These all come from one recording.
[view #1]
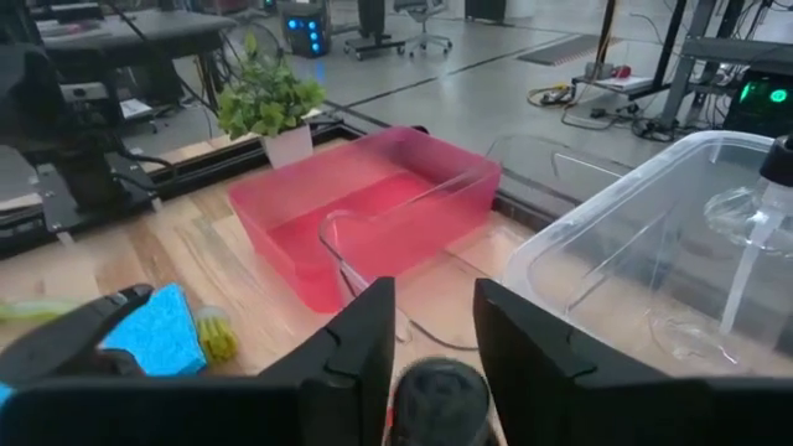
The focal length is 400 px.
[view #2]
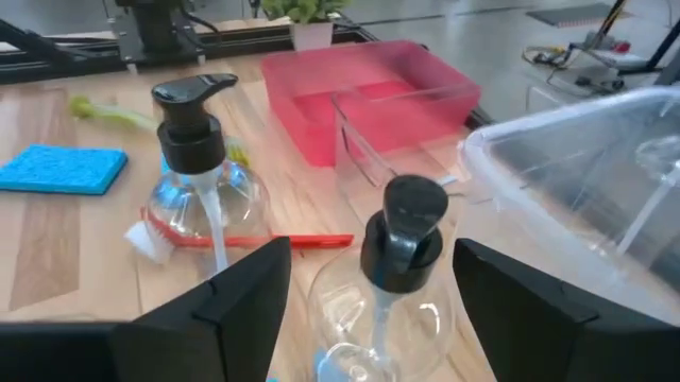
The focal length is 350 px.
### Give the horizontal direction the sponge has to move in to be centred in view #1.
Right

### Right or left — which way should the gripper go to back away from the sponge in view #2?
Right

